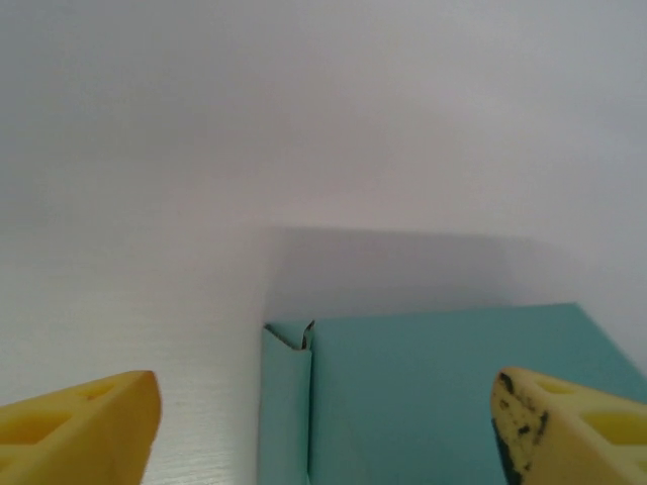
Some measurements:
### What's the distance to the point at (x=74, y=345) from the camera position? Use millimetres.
136 millimetres

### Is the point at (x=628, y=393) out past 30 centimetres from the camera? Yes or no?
no

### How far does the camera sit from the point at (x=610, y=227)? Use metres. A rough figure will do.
0.26 metres

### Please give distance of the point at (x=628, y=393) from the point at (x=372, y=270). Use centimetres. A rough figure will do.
11 centimetres

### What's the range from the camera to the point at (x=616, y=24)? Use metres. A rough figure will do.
0.26 metres

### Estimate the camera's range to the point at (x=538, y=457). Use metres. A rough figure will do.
0.07 metres

